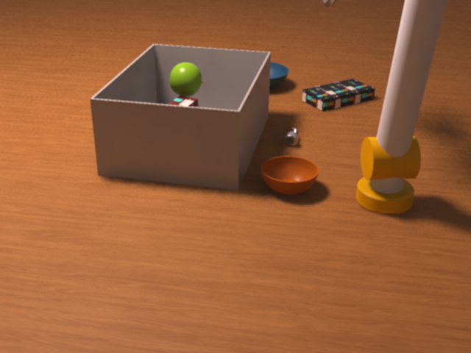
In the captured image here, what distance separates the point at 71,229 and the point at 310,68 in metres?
1.087

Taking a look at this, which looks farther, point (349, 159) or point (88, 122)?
point (88, 122)

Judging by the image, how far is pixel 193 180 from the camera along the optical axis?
50.32 inches

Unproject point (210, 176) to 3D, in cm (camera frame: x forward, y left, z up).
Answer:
(126.5, 5.0, 0.1)

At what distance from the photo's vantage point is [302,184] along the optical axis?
121.4cm

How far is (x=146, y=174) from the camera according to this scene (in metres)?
1.294

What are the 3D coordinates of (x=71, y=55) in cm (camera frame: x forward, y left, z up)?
(206.5, 53.8, 39.7)

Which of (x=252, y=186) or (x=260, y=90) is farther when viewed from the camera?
(x=260, y=90)

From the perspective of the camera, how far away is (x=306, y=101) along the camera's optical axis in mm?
1701

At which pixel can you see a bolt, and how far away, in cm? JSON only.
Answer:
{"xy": [291, 137], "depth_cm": 143.9}

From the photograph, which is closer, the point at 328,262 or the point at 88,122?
the point at 328,262

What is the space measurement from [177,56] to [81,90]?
0.351m

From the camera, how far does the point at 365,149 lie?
3.917 ft

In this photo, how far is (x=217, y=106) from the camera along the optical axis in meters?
1.625

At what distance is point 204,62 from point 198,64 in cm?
1.6

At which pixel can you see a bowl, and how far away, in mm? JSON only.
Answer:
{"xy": [289, 173], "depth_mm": 1307}

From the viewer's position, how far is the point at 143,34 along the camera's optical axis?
2309mm

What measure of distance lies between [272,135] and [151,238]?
20.09 inches

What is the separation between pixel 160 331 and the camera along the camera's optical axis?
89.7 cm
